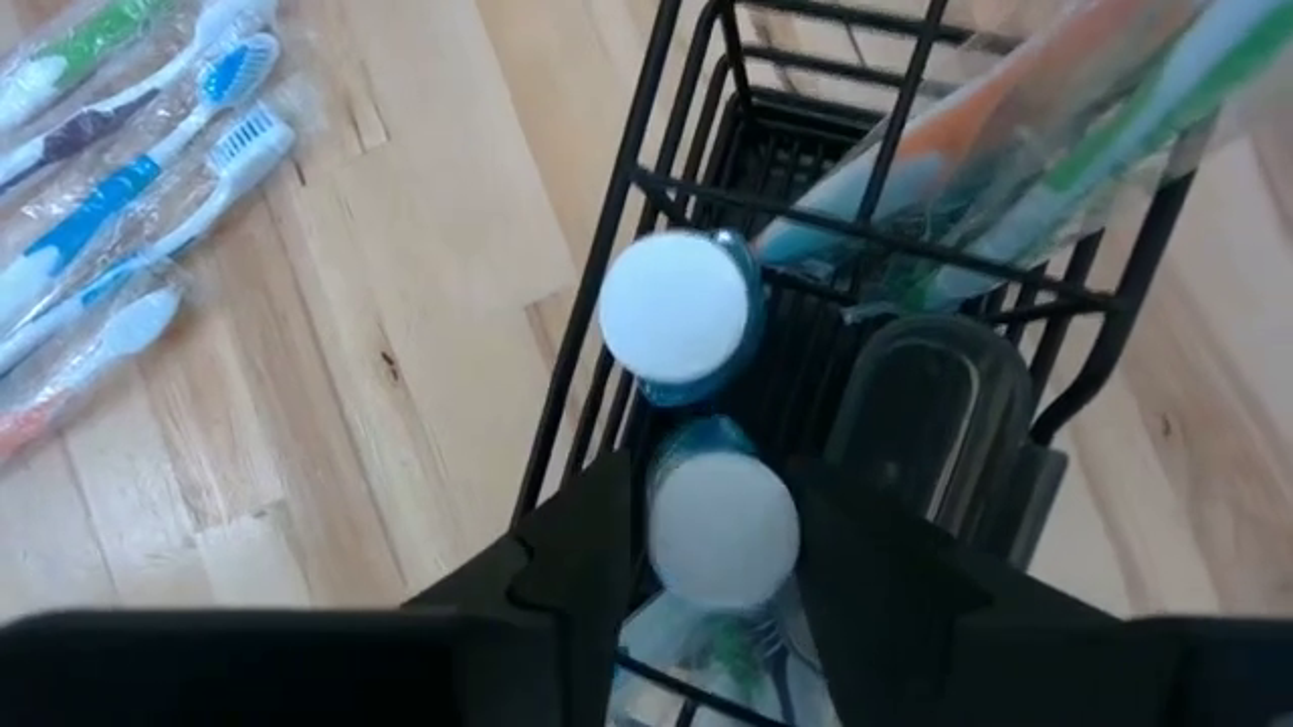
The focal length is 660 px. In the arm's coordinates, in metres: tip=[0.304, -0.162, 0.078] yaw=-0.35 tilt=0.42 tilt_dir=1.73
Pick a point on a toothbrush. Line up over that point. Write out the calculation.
Toothbrush: at (83, 128)
Going straight down, the gripper lands at: (710, 477)
Gap right in the picture ≈ -0.239 m
Gap up in the picture ≈ 0.107 m
Picture right, in the arm's axes = (cos(yaw), sin(yaw)) = (cos(-0.35), sin(-0.35)) = (0.939, -0.343)
Picture up, in the arm's axes = (-sin(yaw), cos(yaw)) = (0.343, 0.939)
Move = gap right × picture right + gap up × picture up = -0.239 × (0.939, -0.343) + 0.107 × (0.343, 0.939) = (-0.188, 0.182) m
Target = tip + move = (0.304, -0.162) + (-0.188, 0.182) = (0.116, 0.020) m
Length of the move = √((-0.188)² + 0.182²) = 0.262 m
Lined up before moving (within 0.02 m)? 0.262 ≥ 0.02, so no
